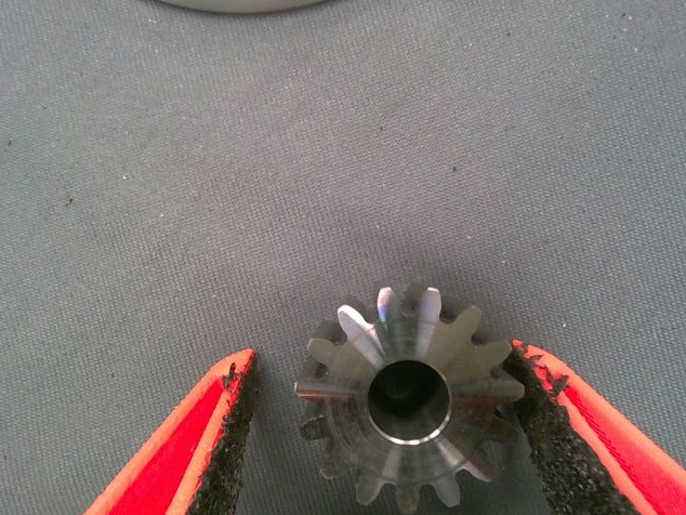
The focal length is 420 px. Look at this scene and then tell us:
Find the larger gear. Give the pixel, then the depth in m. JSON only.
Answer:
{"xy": [407, 405], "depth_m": 0.084}

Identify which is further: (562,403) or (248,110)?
(248,110)

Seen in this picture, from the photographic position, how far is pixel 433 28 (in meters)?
0.10

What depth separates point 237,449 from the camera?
0.09m

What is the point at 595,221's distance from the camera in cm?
9.8

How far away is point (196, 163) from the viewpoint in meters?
0.10

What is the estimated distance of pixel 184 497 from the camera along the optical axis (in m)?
0.06

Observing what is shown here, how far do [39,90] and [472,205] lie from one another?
0.362 feet

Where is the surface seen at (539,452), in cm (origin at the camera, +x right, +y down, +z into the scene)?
(3.9, 3.8, 8.1)

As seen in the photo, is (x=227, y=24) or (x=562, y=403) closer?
(x=562, y=403)

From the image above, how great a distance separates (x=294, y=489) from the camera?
100mm

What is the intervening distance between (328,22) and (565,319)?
0.09m

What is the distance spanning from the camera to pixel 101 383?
102 millimetres

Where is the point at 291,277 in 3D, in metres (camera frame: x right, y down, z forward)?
(-0.012, 0.005, 0.100)

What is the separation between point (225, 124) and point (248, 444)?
0.08 meters

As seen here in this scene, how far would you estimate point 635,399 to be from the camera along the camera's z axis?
0.10 metres

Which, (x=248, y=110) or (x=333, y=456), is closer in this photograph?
(x=333, y=456)

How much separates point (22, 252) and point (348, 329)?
8.6 cm
